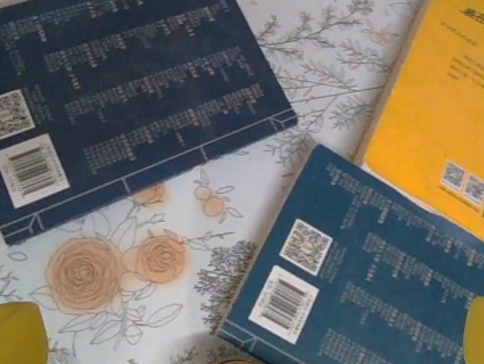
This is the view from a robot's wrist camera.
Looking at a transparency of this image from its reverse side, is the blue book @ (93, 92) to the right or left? right
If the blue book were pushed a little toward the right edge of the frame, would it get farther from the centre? no
